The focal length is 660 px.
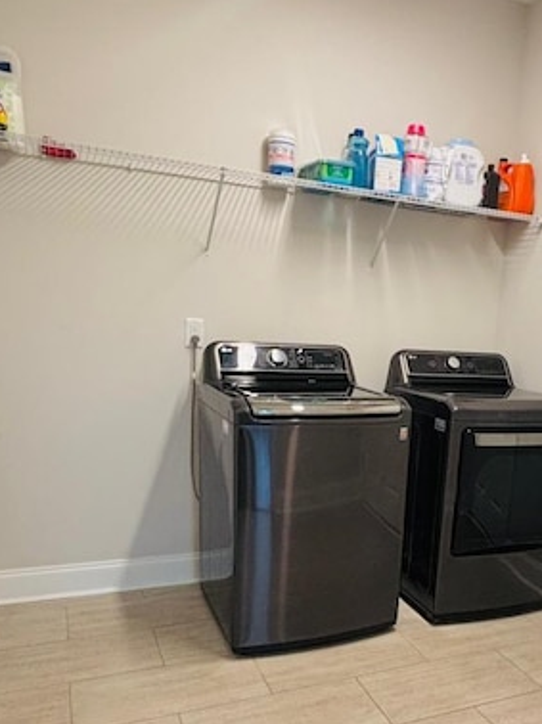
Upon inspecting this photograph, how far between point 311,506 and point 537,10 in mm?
2538

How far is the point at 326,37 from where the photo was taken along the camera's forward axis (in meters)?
2.96

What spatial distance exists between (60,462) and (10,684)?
0.89m

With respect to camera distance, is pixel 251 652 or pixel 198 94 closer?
pixel 251 652

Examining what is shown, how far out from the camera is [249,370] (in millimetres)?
2689

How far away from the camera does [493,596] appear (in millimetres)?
2516

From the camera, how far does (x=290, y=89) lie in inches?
115

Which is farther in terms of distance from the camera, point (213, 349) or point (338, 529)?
point (213, 349)

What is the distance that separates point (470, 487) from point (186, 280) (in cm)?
142

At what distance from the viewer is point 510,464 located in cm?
250

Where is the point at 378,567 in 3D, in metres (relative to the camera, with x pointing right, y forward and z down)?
(0.41, 2.35, 0.79)

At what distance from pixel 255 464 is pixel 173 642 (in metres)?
0.79

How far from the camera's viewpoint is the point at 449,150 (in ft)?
9.56

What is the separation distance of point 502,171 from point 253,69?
1162 mm

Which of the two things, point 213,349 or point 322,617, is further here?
point 213,349

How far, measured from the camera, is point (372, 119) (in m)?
3.02

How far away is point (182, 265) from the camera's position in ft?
9.36

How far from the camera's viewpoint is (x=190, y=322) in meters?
2.87

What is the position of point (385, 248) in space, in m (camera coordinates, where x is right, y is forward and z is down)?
(0.55, 3.07, -0.49)

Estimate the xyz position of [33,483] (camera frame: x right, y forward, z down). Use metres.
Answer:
(-0.91, 2.75, 0.52)

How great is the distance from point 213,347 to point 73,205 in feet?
2.32
